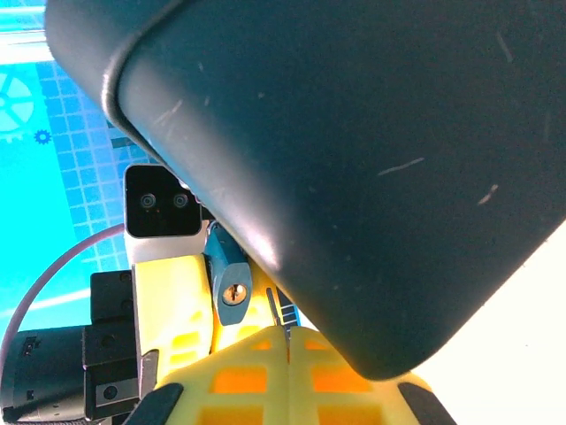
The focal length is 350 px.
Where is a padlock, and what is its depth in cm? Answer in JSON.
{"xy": [225, 270], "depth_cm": 11.2}
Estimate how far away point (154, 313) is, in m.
0.121
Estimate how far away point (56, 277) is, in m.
0.684
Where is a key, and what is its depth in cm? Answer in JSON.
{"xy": [234, 294], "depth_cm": 11.7}
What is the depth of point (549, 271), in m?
0.176
